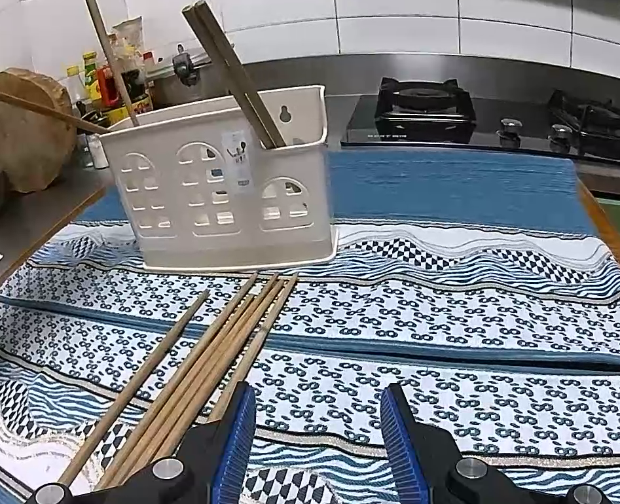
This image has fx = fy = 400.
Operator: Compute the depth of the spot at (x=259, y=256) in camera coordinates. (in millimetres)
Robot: 352 millimetres
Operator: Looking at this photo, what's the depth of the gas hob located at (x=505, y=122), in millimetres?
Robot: 670 millimetres
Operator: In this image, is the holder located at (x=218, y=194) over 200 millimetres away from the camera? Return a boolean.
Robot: true
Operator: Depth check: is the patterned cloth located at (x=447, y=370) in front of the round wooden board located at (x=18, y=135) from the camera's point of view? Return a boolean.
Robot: true
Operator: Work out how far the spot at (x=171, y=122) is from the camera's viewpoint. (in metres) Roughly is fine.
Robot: 0.29 metres
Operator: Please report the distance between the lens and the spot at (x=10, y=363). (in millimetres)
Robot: 289 millimetres
